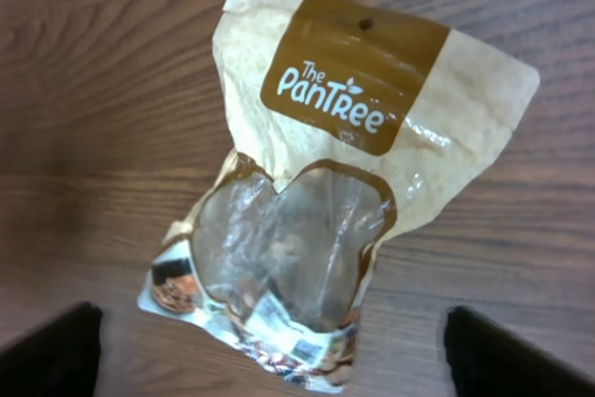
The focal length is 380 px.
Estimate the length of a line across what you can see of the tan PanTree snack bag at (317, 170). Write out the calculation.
Actual span ~ 21.3 cm
Edges: (232, 345), (395, 13)
Span in the image = sqrt((395 - 232)**2 + (345 - 13)**2) = 370 px
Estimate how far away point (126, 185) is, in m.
0.292
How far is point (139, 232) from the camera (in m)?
0.297
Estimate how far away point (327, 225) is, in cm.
19.1
